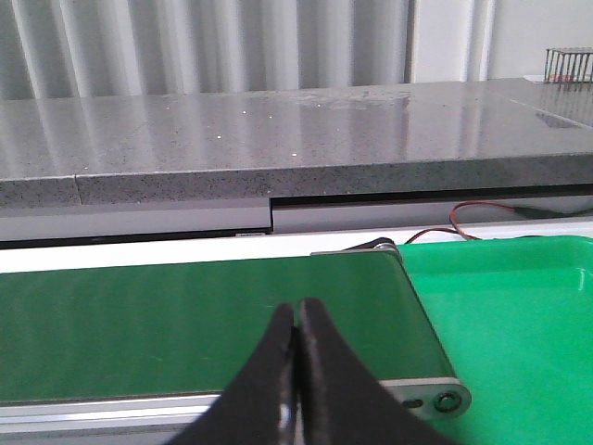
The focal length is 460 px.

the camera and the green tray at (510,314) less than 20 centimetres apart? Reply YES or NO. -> NO
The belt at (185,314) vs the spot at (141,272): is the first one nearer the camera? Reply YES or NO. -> YES
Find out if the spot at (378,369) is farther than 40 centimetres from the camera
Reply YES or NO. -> NO
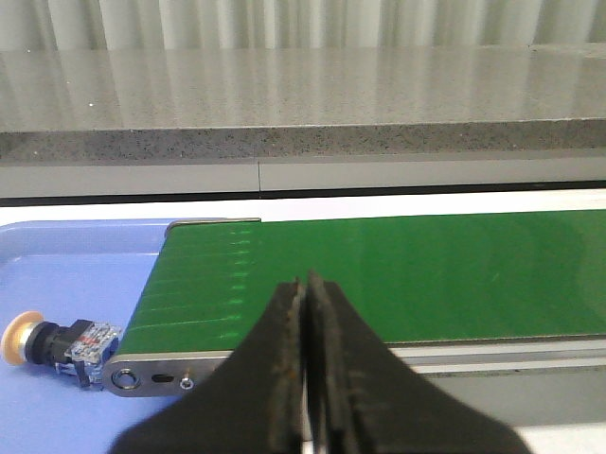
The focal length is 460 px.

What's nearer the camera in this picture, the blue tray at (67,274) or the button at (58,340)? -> the button
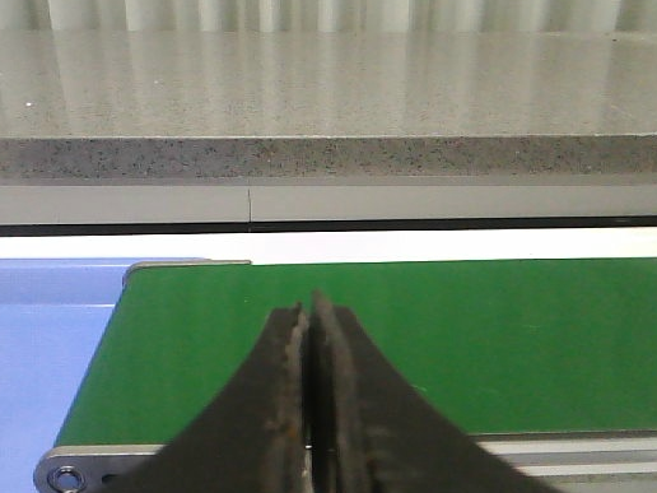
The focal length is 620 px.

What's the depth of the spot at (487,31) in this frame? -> about 108.7 centimetres
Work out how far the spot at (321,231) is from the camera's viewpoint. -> about 60.5 centimetres
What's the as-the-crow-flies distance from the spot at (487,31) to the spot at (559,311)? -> about 85.1 centimetres
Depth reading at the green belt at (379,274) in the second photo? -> about 32.6 centimetres
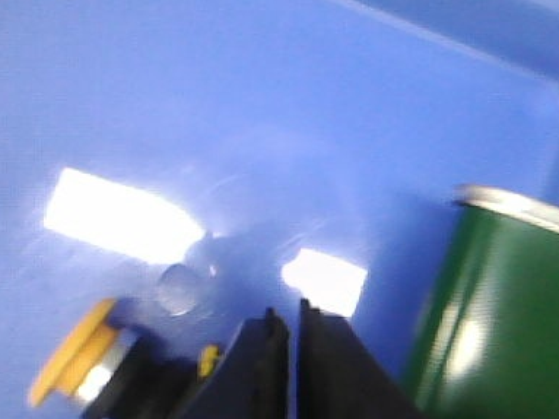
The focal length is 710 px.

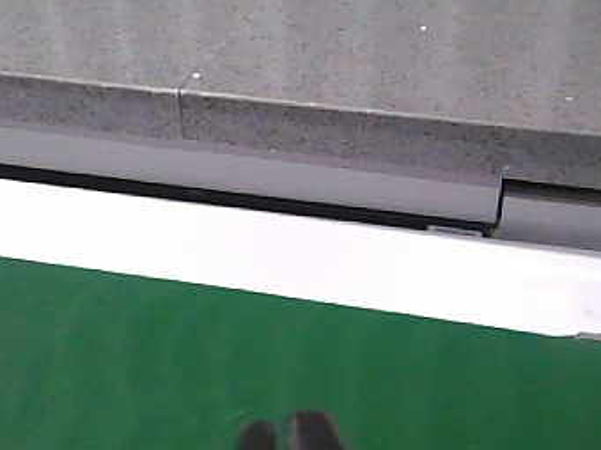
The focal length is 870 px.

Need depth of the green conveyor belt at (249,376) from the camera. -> about 40.1 centimetres
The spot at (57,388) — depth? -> about 39.6 centimetres
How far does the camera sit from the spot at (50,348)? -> about 41.9 centimetres
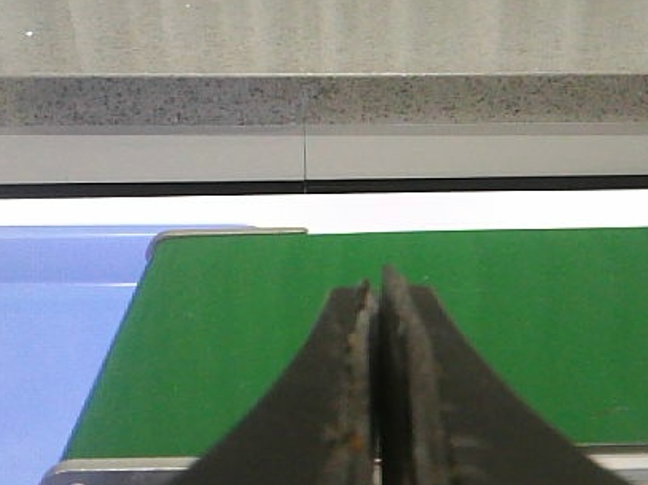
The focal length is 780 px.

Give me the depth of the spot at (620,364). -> about 30.7 centimetres
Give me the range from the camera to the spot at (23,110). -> about 57.2 centimetres
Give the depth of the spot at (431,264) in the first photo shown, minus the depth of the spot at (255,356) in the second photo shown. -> 38.9 centimetres
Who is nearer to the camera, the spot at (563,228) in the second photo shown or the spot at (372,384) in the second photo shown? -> the spot at (372,384) in the second photo shown
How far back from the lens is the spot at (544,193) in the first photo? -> about 58.5 centimetres
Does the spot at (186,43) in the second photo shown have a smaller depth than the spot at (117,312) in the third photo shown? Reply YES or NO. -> NO
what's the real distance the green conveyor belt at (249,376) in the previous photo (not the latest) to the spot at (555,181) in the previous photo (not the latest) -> about 27.3 centimetres
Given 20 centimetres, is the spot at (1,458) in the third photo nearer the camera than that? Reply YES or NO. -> NO
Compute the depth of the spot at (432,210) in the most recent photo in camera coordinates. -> about 56.0 centimetres
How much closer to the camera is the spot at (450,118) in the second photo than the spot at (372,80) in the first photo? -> 50.1 centimetres
